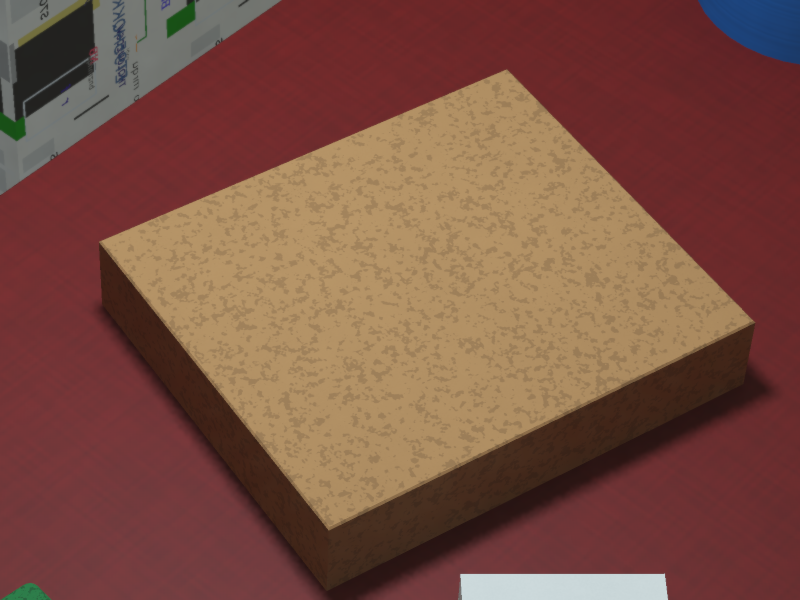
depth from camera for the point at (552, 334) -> Approximately 1.099m
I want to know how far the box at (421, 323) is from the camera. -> Approximately 1.100m
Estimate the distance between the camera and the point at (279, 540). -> Approximately 1.072m
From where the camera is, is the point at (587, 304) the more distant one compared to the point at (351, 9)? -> No
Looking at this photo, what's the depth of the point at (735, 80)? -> Approximately 1.259m
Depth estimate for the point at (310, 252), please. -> Approximately 1.123m
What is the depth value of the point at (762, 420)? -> Approximately 1.123m
